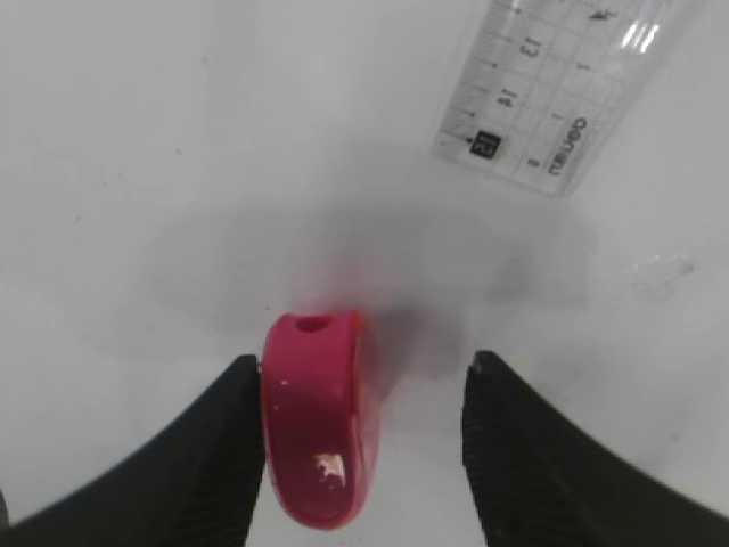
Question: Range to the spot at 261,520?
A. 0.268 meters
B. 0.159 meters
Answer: B

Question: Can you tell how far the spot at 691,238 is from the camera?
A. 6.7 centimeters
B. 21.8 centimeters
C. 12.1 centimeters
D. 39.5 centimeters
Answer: C

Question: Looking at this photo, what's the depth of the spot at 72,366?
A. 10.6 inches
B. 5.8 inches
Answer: B

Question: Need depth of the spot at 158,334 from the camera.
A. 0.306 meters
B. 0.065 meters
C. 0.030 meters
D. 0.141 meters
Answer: D

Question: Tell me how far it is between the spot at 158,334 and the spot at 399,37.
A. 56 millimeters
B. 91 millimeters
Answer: B

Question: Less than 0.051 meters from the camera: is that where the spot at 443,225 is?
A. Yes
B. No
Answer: B

